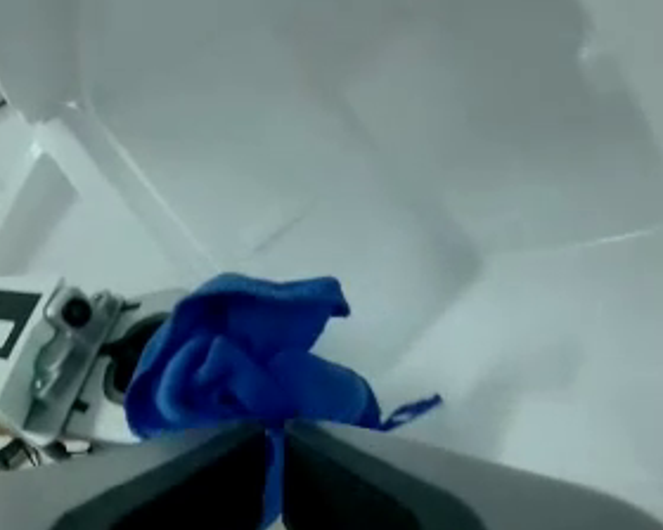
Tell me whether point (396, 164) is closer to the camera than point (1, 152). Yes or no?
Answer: Yes
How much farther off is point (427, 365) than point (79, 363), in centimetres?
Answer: 9.3
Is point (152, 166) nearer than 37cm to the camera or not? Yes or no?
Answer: Yes
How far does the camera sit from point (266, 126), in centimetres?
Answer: 24.8
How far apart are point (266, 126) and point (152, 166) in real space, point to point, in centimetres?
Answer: 8.7
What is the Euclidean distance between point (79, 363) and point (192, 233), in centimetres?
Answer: 11.1
